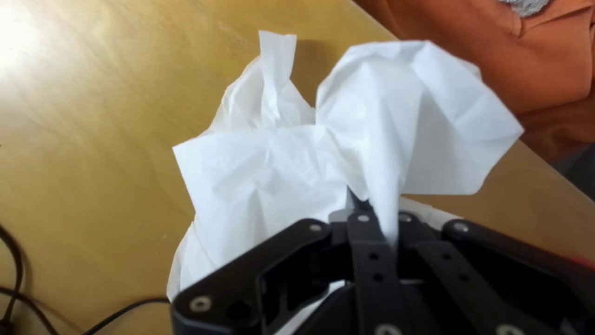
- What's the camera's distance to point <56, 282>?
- The depth is 26.2 cm.
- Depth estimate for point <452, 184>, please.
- It's about 15.7 cm away.
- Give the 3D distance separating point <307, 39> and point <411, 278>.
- Around 17.6 cm, point to point.
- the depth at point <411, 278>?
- That's 10.6 cm.
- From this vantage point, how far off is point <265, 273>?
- I'd say 9.6 cm.
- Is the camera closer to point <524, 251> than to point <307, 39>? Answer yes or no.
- Yes
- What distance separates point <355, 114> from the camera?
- Estimated at 15.2 cm.
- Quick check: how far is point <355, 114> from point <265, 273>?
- 8.5 cm
